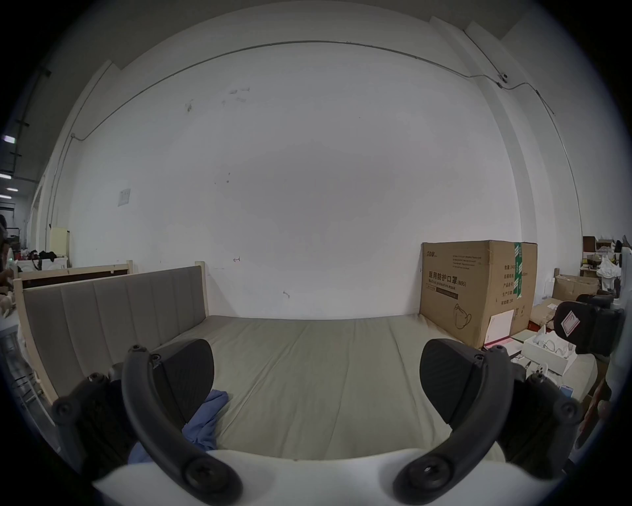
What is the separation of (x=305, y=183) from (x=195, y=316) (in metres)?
1.105

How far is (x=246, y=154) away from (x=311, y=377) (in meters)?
1.375

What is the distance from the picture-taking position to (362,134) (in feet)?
3.780

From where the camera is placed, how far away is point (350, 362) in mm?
652

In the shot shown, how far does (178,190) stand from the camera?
1.161 metres

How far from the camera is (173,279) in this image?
2.681 ft

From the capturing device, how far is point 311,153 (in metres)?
1.158

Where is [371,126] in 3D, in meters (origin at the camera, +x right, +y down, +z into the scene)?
(0.408, -0.947, 1.149)

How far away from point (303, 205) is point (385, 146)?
2.442 ft

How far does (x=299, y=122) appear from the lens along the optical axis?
1153 mm

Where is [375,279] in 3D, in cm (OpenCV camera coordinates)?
(38.7, 16.7, 117.3)

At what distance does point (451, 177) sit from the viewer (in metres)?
1.146

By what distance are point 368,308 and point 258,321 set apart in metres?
0.716

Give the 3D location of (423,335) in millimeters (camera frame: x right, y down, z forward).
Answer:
(554, 425, 810)

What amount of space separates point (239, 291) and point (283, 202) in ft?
2.160

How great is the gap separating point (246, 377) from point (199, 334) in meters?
0.494

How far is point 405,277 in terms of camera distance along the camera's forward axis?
1175 mm

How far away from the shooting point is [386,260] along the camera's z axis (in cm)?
117.1
